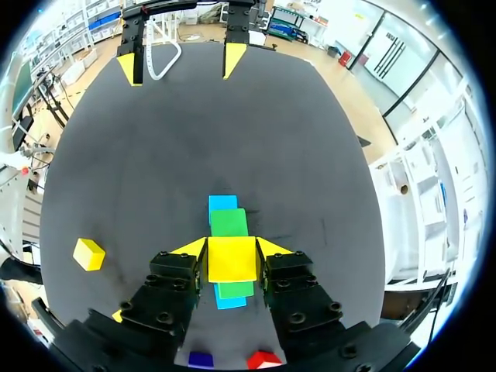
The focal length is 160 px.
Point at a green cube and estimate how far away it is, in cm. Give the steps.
Location: (228, 221)
Edges: (211, 222), (246, 222)
Size in pixels = 246 - 211 = 35 px
Physical size ≈ 3.0 cm
Depth = focal length * physical size / size in pixels = 160 * 3.0 / 35 = 13.7 cm
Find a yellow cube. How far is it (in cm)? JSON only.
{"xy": [231, 253], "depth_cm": 11.2}
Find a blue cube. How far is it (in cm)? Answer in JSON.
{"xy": [218, 201], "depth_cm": 16.7}
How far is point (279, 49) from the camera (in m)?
2.08
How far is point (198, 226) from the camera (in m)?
0.18
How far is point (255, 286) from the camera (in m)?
0.16
